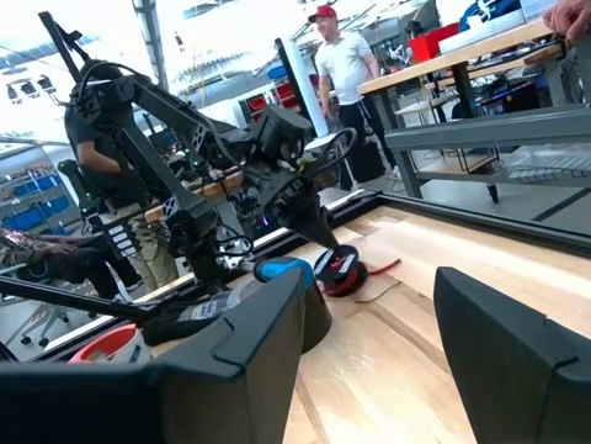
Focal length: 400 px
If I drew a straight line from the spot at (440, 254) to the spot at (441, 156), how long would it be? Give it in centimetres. About 185.6 centimetres.
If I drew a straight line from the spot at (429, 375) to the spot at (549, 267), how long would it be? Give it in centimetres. About 18.4 centimetres.
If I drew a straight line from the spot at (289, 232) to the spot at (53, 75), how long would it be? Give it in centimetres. About 497.7 centimetres.
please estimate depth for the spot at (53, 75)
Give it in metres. About 4.683 metres.
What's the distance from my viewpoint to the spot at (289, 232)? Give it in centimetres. About 83.9 centimetres.
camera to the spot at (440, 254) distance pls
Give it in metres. About 0.521 metres.
